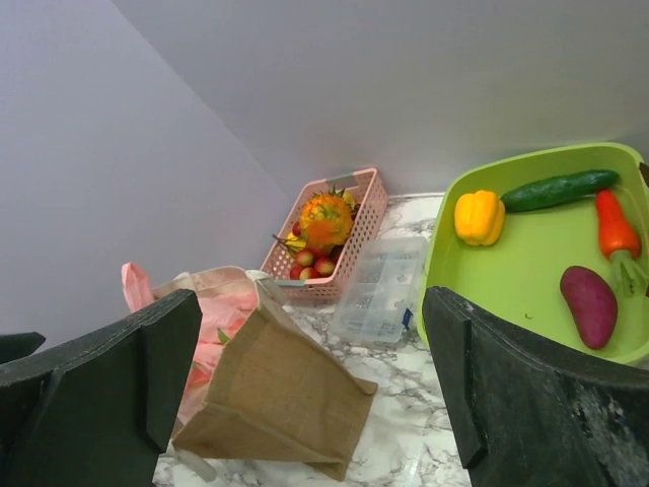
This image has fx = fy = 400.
Point (56, 201) appears at a camera distance of 0.715 meters.
Point (18, 130) and point (409, 450) differ in depth, and the closer of them is point (409, 450).
Point (402, 17) lies at roughly 0.565 meters from the camera.
Point (96, 472) and point (133, 113) differ in depth, and the closer of them is point (96, 472).
